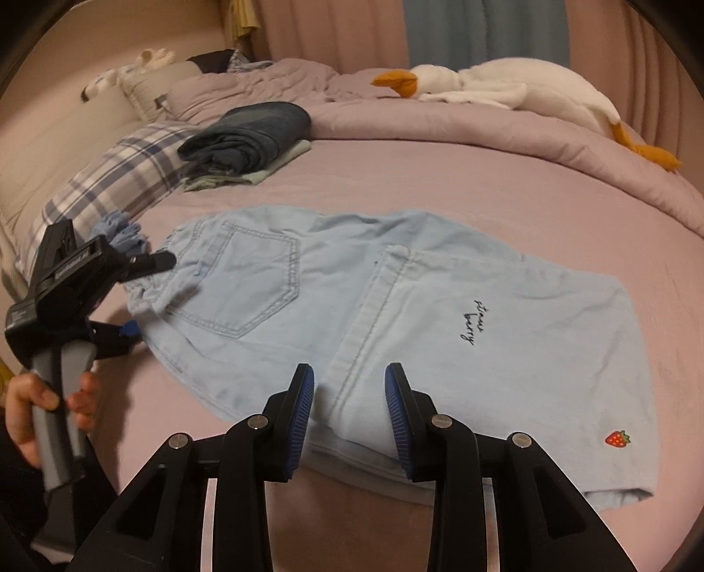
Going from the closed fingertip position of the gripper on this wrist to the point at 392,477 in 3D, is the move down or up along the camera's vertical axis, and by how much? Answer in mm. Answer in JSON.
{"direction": "down", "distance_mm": 47}

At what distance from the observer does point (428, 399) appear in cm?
9.2

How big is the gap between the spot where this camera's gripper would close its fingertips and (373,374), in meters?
0.017

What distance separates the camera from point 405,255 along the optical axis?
7.45 inches

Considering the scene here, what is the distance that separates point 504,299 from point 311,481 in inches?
6.20

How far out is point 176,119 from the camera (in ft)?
1.595

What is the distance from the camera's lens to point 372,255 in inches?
7.62

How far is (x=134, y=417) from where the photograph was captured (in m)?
0.136

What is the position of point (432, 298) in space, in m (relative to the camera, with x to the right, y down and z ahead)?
(0.050, 0.000, 0.167)

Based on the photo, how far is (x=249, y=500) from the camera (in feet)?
0.154

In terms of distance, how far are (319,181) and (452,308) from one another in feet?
0.982

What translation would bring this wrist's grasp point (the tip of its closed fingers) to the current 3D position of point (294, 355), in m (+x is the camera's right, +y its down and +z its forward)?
(-0.035, -0.003, 0.024)

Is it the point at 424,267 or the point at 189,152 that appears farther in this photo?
the point at 189,152

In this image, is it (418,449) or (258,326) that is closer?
(418,449)

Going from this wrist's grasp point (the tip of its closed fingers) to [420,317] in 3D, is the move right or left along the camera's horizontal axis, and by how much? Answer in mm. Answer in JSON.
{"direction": "right", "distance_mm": 39}

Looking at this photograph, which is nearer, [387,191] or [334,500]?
[334,500]

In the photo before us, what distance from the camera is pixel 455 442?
68 mm

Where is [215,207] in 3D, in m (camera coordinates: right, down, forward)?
(-0.208, -0.137, 0.358)

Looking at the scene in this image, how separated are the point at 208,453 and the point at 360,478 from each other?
0.076 meters

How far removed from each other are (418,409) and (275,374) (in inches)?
3.45

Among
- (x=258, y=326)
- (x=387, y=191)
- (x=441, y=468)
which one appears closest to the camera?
(x=441, y=468)

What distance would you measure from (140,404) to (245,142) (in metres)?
0.380

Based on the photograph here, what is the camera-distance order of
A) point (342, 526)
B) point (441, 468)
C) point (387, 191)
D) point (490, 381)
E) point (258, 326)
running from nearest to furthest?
point (441, 468) < point (342, 526) < point (490, 381) < point (258, 326) < point (387, 191)

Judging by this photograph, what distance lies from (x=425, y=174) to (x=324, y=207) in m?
0.169

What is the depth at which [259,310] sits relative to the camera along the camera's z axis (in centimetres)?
17.8

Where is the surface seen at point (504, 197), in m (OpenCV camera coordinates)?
(0.205, -0.136, 0.308)

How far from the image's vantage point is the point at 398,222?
0.205m
